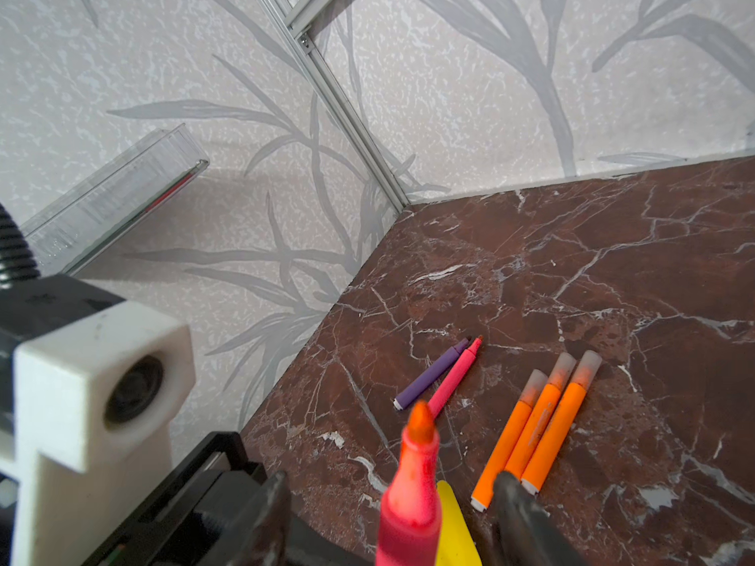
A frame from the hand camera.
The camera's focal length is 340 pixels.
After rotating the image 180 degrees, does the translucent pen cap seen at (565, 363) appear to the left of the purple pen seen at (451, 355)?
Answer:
yes
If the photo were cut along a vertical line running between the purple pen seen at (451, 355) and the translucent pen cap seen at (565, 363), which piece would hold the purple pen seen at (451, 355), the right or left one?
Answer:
left
